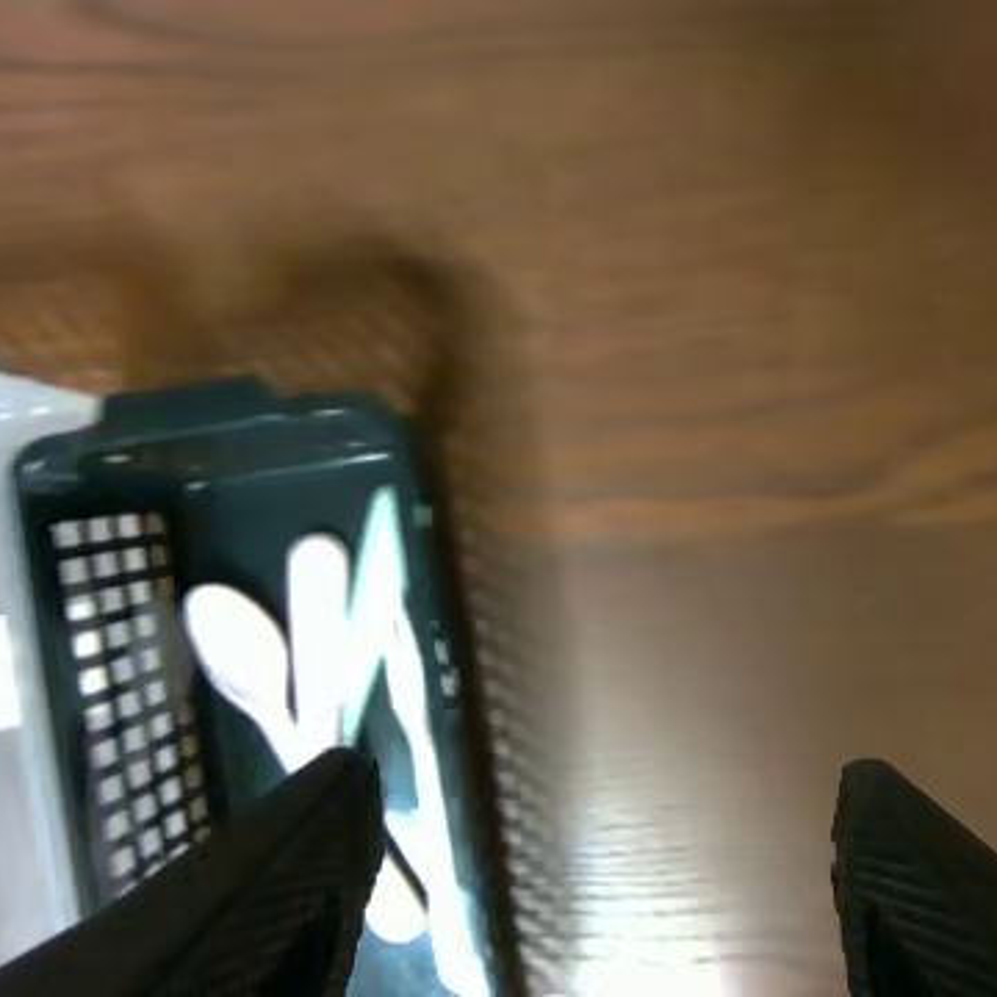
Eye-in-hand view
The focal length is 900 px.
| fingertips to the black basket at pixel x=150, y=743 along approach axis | 182 mm |
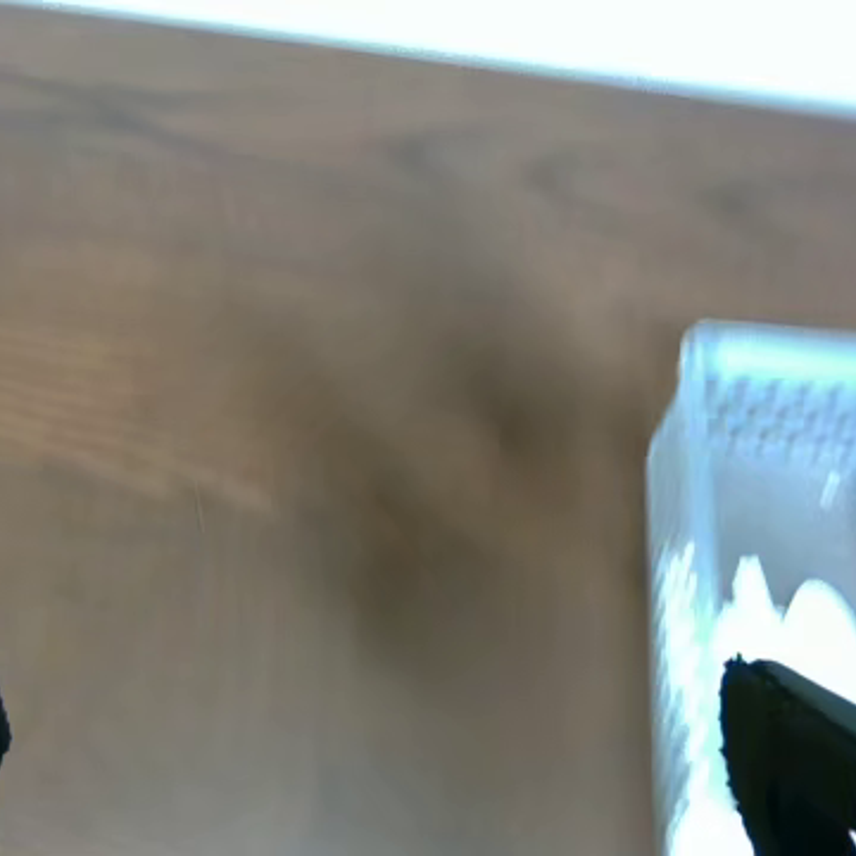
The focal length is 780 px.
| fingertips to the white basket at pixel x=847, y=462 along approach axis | 262 mm |
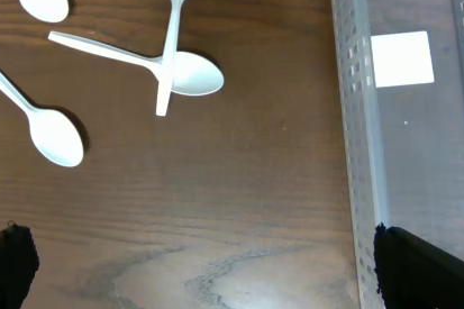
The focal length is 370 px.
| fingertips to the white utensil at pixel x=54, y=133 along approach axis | 210 mm |
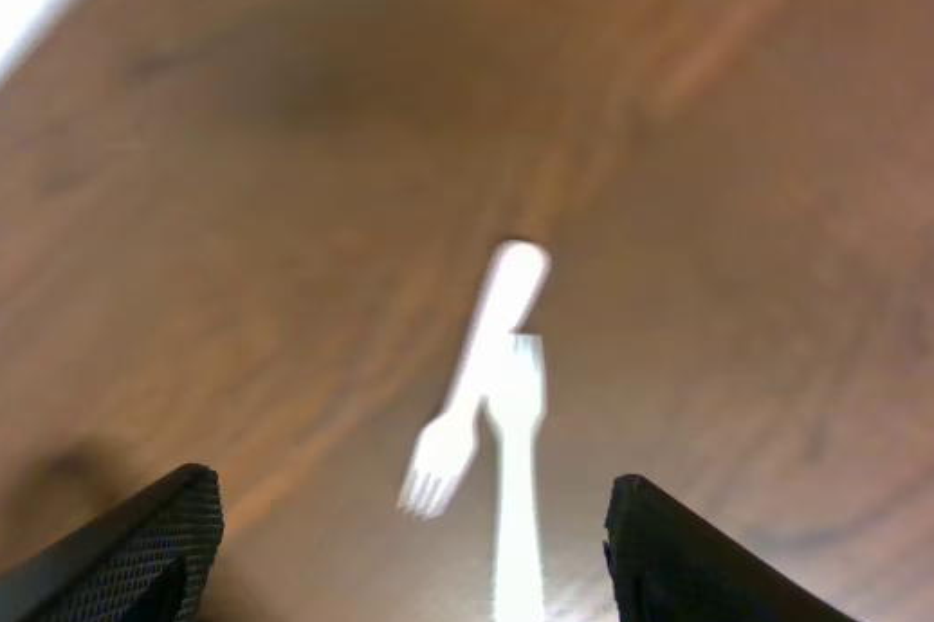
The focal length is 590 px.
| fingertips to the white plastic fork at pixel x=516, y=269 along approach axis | 236 mm |
